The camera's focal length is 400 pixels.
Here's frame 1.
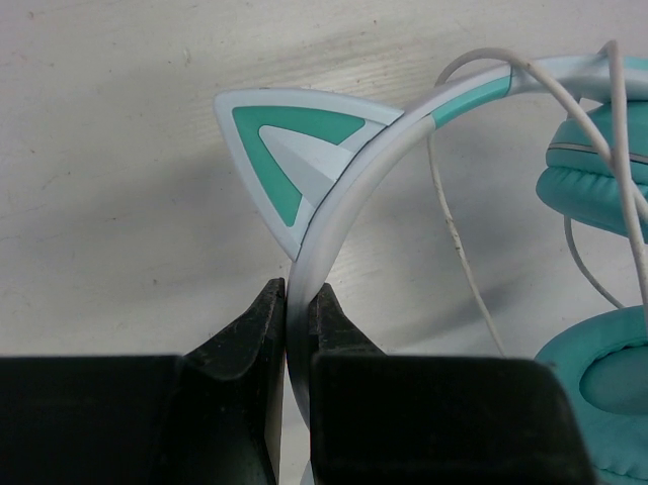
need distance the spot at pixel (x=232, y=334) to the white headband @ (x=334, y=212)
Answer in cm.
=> 4.5 cm.
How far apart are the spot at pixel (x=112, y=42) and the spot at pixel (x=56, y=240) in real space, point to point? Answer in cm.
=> 10.3 cm.
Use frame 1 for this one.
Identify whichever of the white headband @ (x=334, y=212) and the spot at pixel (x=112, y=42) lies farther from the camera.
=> The spot at pixel (x=112, y=42).
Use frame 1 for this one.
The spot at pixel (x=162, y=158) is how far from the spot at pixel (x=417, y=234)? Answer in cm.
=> 14.9 cm.
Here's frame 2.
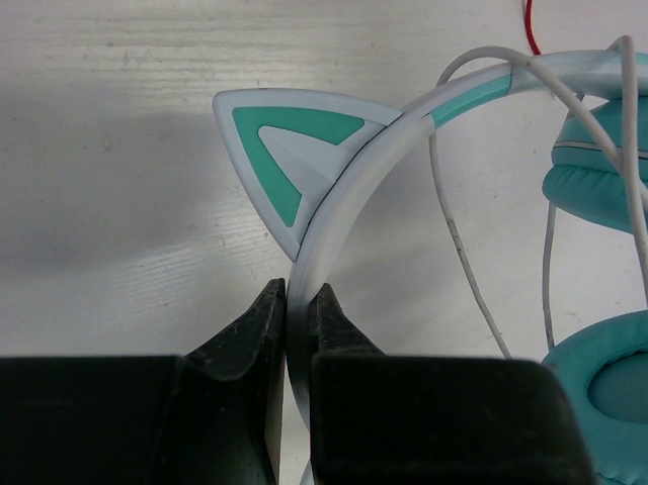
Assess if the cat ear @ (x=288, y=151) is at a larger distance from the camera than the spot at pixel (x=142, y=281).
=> No.
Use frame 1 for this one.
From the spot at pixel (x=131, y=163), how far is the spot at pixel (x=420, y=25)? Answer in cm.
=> 16.8 cm.
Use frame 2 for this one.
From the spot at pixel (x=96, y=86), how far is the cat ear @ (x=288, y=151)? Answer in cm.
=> 10.6 cm.
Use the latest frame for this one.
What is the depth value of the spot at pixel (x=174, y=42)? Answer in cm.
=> 17.3 cm.
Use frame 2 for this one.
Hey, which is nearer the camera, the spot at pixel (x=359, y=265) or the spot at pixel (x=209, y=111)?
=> The spot at pixel (x=209, y=111).
